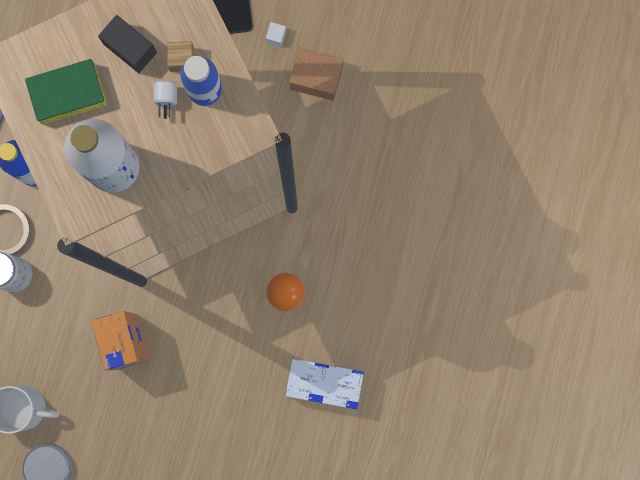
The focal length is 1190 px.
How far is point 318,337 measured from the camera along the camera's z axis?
2.22 metres

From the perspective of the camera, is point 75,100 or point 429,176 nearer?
point 75,100

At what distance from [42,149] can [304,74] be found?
75.3 cm

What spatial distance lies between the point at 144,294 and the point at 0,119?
43.2 cm

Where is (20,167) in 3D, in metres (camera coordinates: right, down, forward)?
(-0.528, -0.128, 2.097)

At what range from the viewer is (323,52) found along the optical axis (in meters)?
2.27

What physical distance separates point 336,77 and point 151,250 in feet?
1.62

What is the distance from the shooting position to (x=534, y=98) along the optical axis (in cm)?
226.4

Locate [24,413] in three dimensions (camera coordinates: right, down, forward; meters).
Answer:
(-0.546, 0.320, 2.195)

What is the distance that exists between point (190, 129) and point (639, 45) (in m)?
1.08

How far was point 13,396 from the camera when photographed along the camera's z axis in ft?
7.21

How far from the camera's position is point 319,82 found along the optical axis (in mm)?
2204

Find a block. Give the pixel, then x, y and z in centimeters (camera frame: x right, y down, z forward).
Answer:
[276,34], at (-8.2, -38.7, 223.8)

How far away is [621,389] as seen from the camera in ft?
7.25

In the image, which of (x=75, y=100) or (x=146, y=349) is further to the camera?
(x=146, y=349)

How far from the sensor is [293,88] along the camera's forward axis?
7.369ft

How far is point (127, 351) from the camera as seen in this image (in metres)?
2.04
